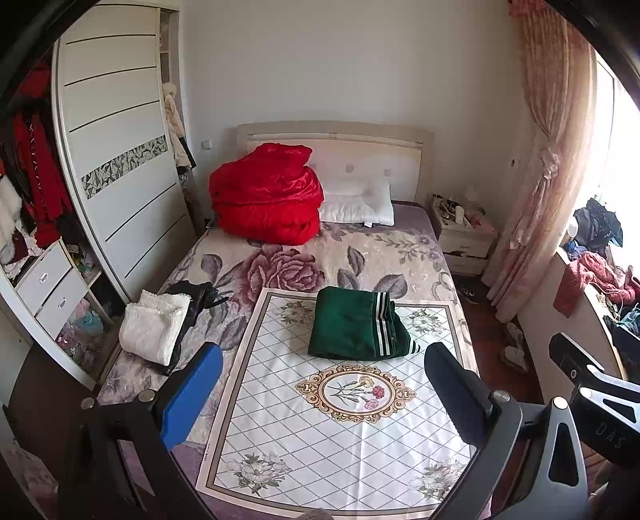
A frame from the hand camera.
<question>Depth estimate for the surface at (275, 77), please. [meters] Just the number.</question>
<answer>1.41</answer>
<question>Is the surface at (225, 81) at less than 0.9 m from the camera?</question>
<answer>No</answer>
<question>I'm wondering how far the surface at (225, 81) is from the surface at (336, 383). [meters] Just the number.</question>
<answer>2.19</answer>
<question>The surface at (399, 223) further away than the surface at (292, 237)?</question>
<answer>Yes</answer>
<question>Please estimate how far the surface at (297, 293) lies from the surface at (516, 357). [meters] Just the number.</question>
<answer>1.65</answer>
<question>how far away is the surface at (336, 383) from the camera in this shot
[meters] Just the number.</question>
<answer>0.79</answer>
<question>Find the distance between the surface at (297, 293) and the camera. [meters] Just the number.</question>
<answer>1.11</answer>
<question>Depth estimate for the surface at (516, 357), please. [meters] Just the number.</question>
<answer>1.35</answer>
